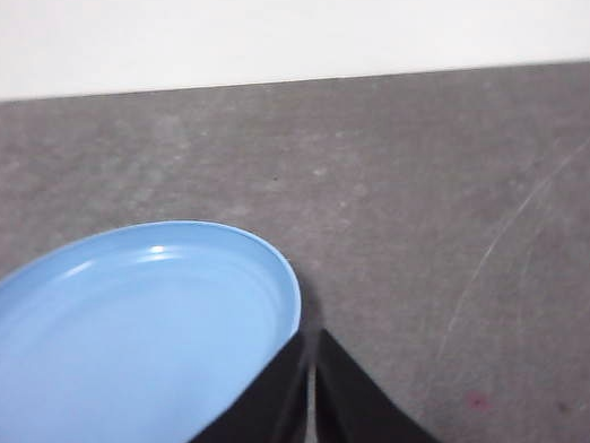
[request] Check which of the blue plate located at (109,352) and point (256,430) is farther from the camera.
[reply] blue plate located at (109,352)
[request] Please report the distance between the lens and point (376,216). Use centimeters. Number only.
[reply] 39.6
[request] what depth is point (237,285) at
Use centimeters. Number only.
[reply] 32.9
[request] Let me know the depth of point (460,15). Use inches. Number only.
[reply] 25.6
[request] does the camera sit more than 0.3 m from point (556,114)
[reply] yes
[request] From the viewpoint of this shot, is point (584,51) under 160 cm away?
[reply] yes
